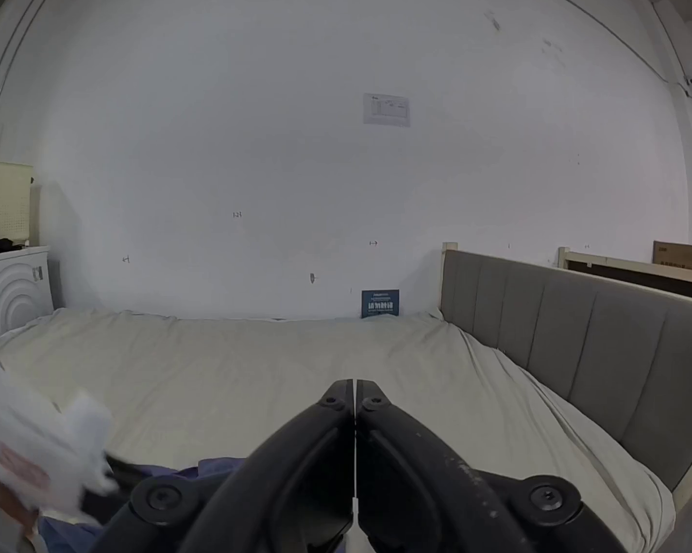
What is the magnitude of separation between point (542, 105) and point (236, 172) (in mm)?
1771

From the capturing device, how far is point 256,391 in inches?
24.07

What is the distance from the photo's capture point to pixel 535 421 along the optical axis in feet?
1.342

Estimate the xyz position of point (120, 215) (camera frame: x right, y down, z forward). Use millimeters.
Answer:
(-1166, -296, 1086)

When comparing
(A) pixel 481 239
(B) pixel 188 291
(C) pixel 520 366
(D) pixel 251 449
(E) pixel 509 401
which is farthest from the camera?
(A) pixel 481 239

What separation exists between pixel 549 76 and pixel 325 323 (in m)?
2.040

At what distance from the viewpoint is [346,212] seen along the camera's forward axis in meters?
1.189

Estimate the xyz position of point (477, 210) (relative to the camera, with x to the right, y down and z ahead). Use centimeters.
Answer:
(65.2, -32.6, 123.7)

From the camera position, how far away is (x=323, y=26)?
100.8 cm

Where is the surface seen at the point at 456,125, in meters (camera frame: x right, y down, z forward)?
(0.543, -0.749, 1.157)

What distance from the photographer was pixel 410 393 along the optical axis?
59.6 cm

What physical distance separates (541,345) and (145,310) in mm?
1615

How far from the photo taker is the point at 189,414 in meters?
0.492

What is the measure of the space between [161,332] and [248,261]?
486 millimetres

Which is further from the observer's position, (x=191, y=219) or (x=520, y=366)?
(x=191, y=219)

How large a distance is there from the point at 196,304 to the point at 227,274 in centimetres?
22.7

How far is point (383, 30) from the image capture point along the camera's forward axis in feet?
3.397

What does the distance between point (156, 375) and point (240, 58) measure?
1393mm

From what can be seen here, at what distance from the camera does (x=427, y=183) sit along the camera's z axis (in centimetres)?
119.7

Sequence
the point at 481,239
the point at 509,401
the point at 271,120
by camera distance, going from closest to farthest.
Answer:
the point at 509,401 → the point at 271,120 → the point at 481,239

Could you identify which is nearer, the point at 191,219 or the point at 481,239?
the point at 191,219

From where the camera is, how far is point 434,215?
122.4 centimetres

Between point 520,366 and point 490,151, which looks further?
point 490,151
